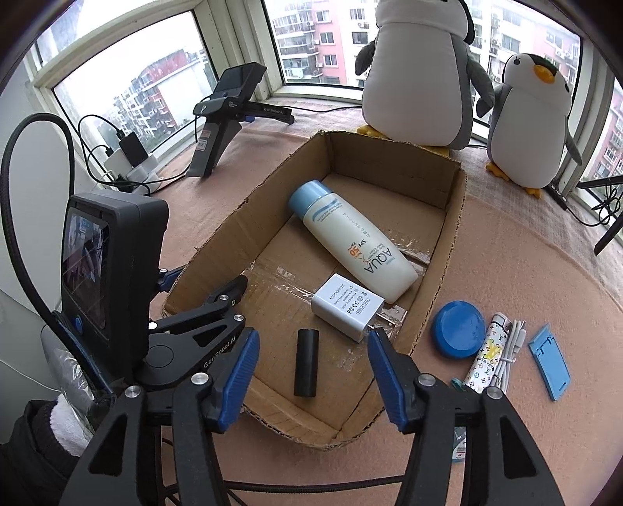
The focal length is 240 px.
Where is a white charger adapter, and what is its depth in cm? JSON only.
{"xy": [345, 306], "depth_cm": 17.3}
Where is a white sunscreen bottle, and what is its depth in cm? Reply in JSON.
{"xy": [352, 243], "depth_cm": 20.1}
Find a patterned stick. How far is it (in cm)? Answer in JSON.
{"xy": [487, 356], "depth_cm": 14.5}
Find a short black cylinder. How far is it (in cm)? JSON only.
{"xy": [307, 362], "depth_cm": 17.0}
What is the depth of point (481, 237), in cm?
21.7
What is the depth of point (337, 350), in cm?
18.1
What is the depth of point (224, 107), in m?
0.275
